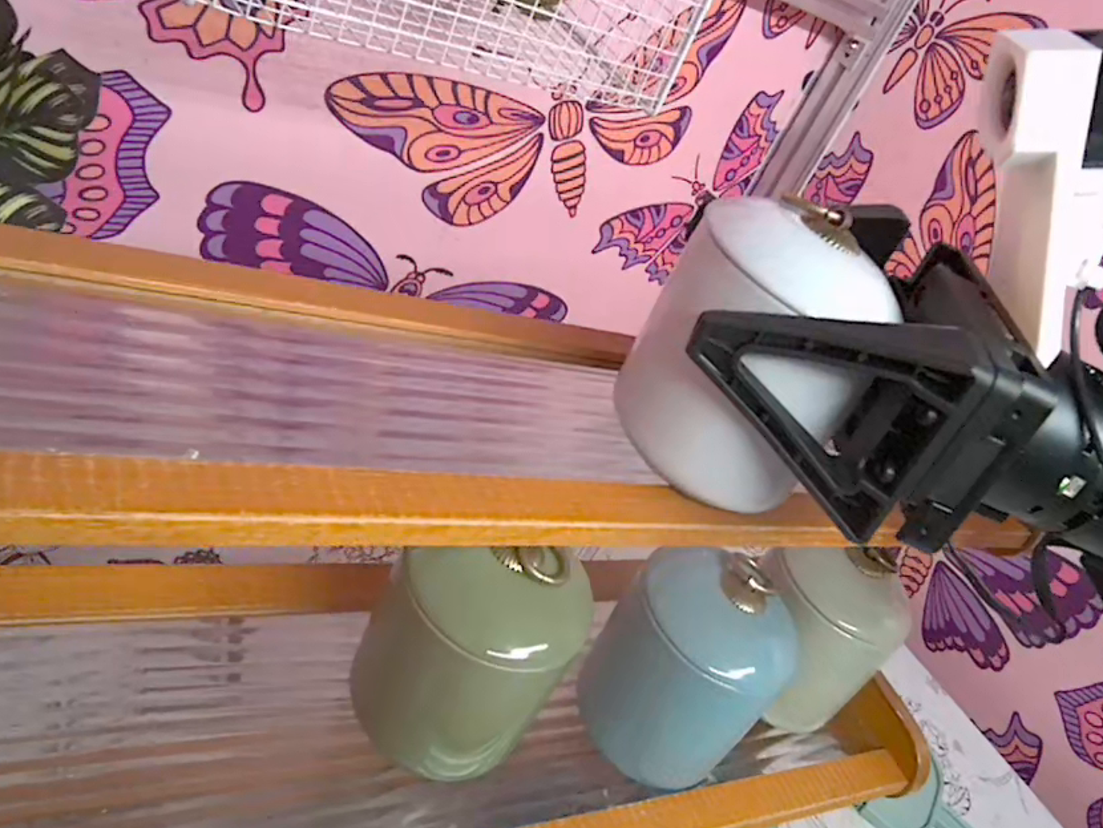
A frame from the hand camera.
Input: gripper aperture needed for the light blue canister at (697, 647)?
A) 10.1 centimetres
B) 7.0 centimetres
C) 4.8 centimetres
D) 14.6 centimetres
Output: A
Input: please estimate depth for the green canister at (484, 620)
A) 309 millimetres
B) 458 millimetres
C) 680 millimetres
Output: A
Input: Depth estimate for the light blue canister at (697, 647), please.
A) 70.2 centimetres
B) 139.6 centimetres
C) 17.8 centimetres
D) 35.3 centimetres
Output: D
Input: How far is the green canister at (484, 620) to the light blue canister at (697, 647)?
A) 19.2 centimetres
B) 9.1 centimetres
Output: B
